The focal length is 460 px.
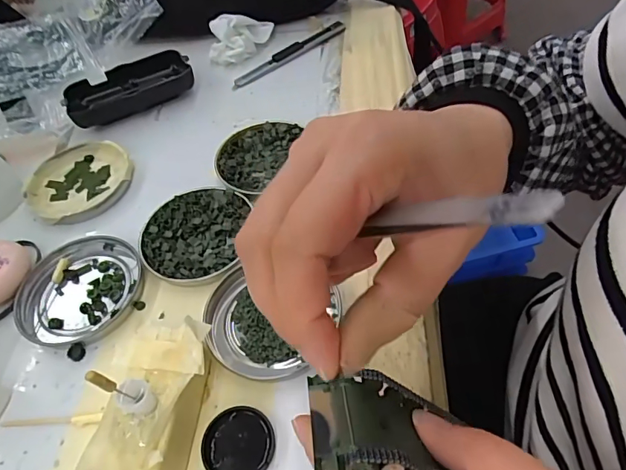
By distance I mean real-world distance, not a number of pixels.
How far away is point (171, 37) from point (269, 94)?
15.1 cm

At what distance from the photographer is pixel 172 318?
281 mm

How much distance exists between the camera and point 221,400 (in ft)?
0.812

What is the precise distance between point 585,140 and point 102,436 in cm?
32.5

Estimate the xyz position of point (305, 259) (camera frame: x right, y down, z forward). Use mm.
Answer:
(-2, 7, 132)

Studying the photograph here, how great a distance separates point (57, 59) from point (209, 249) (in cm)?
28.6

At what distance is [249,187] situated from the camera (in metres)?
0.341

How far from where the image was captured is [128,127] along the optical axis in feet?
1.340

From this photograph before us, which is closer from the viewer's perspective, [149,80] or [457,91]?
[457,91]

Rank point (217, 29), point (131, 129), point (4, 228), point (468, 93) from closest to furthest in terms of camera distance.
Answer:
point (468, 93)
point (4, 228)
point (131, 129)
point (217, 29)

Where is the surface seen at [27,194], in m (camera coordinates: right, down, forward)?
(-0.220, -0.031, 0.354)

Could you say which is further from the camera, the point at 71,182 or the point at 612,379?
the point at 71,182

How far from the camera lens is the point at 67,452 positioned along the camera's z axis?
0.788 ft

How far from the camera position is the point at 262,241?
14.7cm

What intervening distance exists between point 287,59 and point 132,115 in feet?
0.500

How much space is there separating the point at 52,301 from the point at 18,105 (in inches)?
9.05

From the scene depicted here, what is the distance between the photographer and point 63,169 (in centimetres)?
37.7

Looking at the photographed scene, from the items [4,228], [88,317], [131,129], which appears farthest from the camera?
[131,129]

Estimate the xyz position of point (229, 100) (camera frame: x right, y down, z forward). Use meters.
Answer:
(-0.076, -0.122, 0.420)

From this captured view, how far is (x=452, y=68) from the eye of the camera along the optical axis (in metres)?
0.231

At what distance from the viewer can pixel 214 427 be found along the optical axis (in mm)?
233

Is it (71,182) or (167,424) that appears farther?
(71,182)

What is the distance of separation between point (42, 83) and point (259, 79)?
0.665 ft
